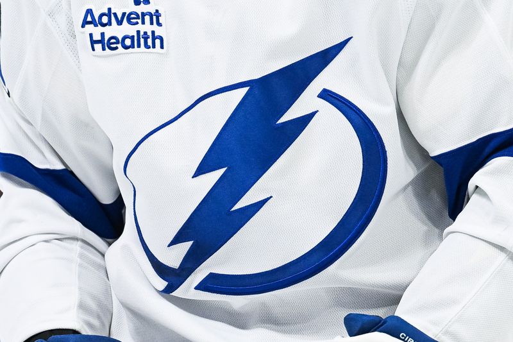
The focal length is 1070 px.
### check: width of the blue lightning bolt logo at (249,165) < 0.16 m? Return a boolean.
False

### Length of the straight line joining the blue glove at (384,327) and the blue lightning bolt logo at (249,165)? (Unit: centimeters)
22.0 cm

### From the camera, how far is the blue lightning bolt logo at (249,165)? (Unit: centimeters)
113.0 cm

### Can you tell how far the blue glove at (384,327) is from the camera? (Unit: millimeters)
1067 mm

